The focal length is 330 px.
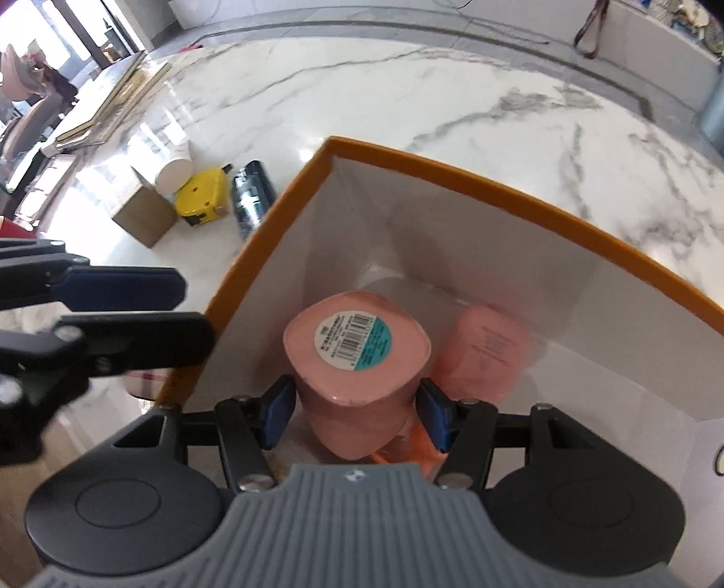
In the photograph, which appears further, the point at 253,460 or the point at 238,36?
the point at 238,36

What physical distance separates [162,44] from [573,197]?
284.5cm

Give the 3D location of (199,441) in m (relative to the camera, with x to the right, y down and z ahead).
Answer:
(-0.045, 0.039, 0.085)

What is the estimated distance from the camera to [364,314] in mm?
138

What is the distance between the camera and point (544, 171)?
237mm

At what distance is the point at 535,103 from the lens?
26.7 cm

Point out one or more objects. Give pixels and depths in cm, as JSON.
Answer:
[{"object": "pink bottle", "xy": [357, 357], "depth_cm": 12.4}]

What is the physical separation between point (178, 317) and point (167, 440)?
3.7 cm

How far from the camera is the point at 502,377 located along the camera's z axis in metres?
0.154

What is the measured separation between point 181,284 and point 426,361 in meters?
0.104

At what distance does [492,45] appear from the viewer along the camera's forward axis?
0.926 metres

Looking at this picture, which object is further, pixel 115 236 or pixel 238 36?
pixel 238 36

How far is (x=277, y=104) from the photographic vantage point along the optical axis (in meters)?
0.324

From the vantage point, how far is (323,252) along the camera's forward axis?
0.526 ft

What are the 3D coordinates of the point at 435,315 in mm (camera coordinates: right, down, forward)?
(49, 7, 206)

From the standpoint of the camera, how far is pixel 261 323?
0.139 meters

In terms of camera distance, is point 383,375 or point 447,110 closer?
point 383,375

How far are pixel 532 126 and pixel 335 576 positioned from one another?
345mm
